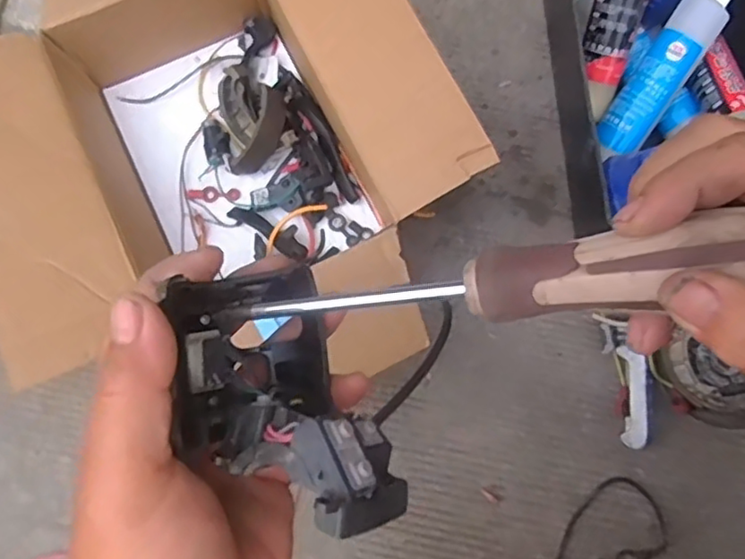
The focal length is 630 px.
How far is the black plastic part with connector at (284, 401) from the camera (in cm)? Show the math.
Opposite edges: (219, 279), (338, 538)
True size ≈ 10.1 cm
Size in pixels = √((338 − 219)² + (538 − 279)²) = 285 px
Depth = focal length × true size / size in pixels = 630 × 10.1 / 285 = 22.3 cm
